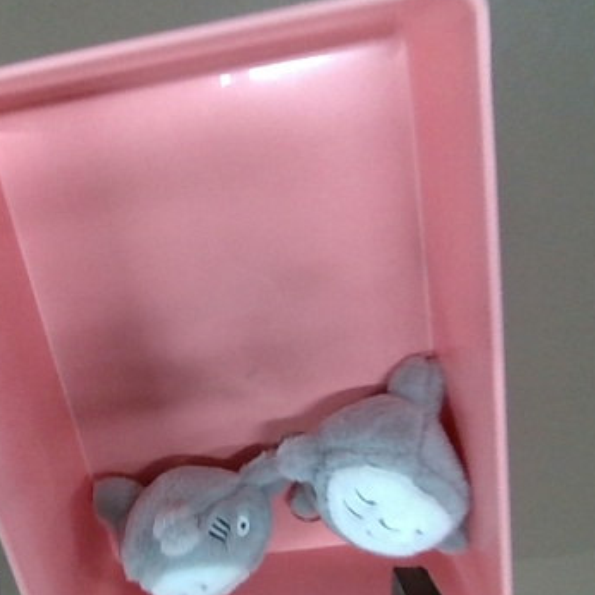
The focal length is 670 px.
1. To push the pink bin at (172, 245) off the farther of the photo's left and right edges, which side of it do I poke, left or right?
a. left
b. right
a
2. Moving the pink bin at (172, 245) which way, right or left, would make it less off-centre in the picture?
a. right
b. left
a
